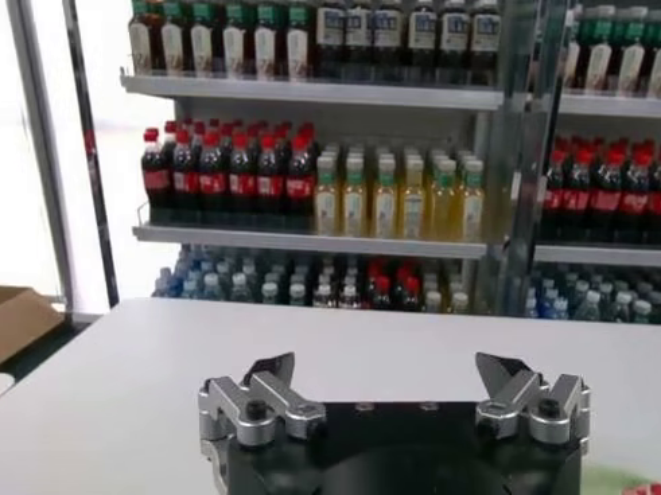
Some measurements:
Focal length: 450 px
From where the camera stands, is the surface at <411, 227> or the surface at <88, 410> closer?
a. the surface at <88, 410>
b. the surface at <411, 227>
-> a. the surface at <88, 410>
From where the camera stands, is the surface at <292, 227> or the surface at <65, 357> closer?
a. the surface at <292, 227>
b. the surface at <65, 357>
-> b. the surface at <65, 357>
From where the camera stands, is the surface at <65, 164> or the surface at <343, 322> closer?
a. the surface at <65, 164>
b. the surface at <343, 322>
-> b. the surface at <343, 322>
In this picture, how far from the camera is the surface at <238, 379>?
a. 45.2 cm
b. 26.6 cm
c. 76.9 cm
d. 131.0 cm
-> a. 45.2 cm
